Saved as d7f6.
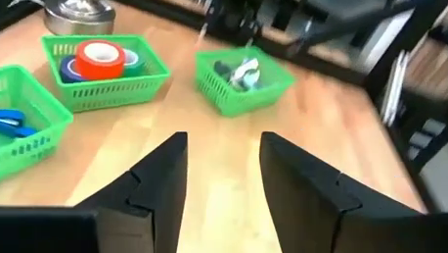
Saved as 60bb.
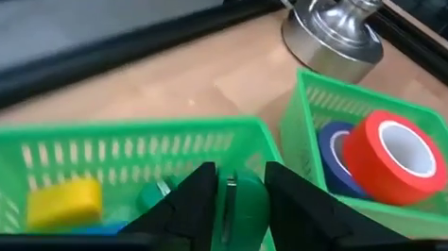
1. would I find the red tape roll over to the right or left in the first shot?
Left
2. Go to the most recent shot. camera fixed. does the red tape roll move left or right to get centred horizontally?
Left
